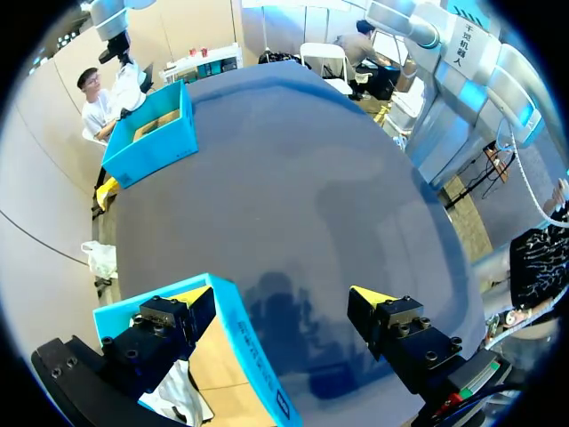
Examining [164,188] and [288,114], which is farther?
[288,114]

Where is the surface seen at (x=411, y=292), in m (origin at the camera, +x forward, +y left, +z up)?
(0.346, -0.306, -0.177)

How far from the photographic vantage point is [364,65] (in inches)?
60.93

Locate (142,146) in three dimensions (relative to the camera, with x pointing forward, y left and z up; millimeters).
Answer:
(390, 392, 200)

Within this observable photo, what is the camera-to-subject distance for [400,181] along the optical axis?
1.559 feet

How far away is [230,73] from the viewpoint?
796 millimetres

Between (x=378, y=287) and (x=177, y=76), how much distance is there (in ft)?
8.31

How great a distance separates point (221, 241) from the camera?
40.2 cm

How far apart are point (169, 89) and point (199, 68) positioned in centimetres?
117.5

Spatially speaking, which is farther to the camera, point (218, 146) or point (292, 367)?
point (218, 146)

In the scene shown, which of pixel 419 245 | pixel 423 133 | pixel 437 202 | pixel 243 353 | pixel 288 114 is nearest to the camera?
pixel 243 353

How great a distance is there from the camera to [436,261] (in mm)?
374

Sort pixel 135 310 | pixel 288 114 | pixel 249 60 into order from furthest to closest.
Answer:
pixel 249 60, pixel 288 114, pixel 135 310

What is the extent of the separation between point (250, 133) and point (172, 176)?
27.3 cm

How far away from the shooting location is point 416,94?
1.21m

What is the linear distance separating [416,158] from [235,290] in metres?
0.97

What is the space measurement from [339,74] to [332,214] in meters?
2.18

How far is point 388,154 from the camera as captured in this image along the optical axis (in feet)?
1.71

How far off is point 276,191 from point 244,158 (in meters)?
0.14

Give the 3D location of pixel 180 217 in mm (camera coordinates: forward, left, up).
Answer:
(426, 257, 1)

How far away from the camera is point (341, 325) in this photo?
327mm

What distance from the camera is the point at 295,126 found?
0.56 meters

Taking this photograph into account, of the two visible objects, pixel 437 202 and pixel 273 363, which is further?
pixel 437 202
